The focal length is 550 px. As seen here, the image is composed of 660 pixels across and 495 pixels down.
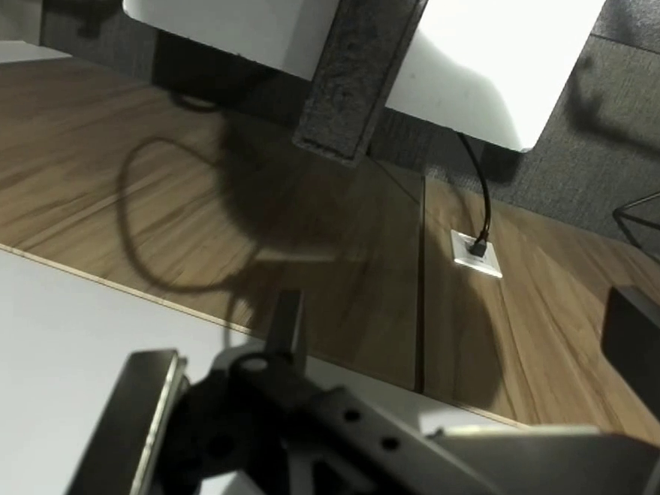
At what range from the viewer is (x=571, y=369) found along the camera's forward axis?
0.695 meters

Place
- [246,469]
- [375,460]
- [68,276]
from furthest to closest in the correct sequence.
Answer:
[68,276]
[246,469]
[375,460]

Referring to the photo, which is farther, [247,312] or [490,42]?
[247,312]

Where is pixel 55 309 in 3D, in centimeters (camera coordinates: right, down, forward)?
(-25.2, 5.7, 52.1)

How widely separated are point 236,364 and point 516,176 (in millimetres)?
1369

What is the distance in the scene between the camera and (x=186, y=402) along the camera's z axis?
0.109 metres

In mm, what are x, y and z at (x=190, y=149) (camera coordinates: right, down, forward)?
(-260, -183, 1046)

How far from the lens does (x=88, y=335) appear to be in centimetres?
50.2

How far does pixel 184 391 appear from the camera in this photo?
0.109m

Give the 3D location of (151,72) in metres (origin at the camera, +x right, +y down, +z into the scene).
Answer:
(-0.457, -0.450, 1.445)

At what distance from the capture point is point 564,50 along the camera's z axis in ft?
1.117

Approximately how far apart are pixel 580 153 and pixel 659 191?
21.4 cm

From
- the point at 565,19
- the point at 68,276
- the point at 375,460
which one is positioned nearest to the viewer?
the point at 375,460

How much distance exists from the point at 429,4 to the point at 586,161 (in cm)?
113.5

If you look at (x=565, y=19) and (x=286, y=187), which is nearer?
(x=565, y=19)

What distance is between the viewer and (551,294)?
35.64 inches

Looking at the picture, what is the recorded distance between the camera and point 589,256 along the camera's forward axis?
1166 millimetres

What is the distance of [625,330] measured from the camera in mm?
145

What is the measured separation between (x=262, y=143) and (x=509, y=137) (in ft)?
3.000

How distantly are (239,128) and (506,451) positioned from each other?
126.1 centimetres

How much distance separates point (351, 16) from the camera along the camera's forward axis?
342 mm

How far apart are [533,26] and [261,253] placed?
18.88 inches

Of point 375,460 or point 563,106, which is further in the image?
point 563,106
